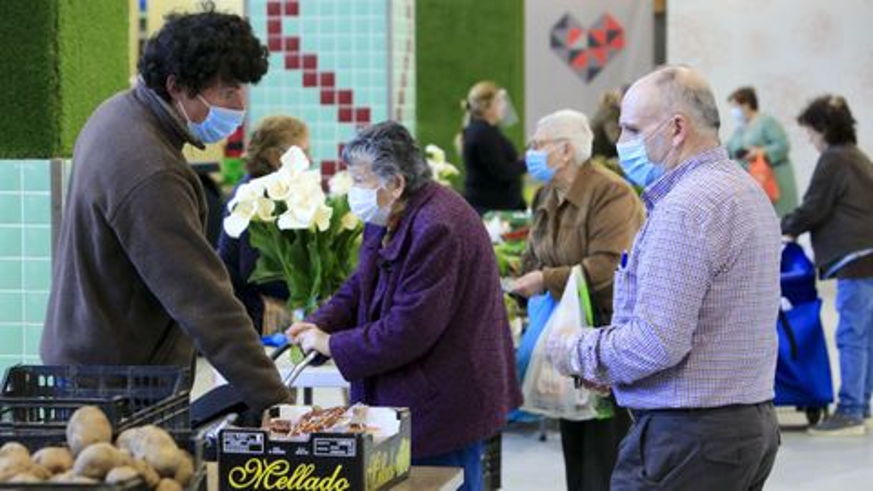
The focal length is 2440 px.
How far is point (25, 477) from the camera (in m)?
3.58
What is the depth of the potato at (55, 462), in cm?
373.3
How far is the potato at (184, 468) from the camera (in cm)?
384.2
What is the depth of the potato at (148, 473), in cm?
369.6
